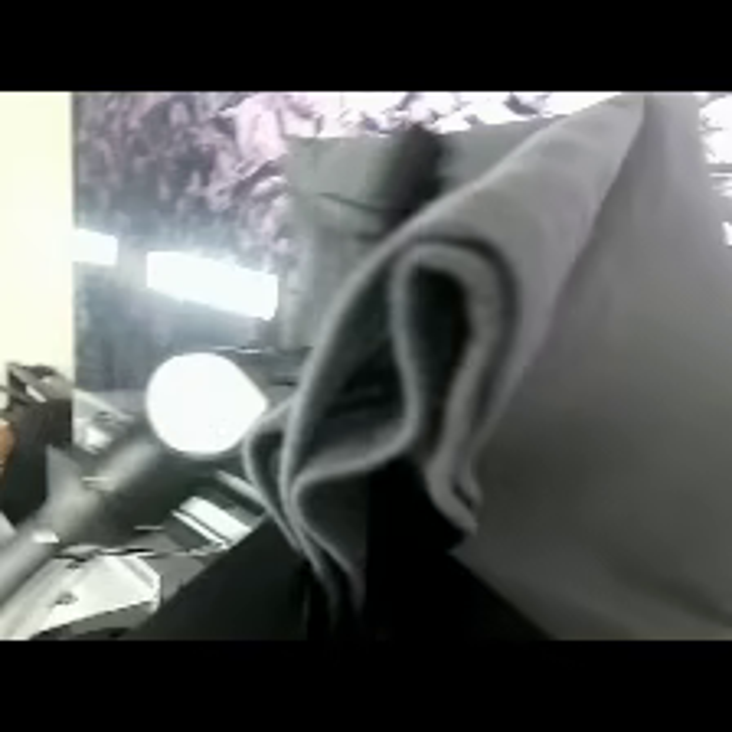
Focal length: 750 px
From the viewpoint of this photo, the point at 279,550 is 12.7 centimetres away.
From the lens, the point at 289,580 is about 11.6 centimetres away.
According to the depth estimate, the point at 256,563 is 12.1 centimetres from the camera.
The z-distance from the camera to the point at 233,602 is 10.7 centimetres.
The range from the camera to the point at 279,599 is 10.9 centimetres.
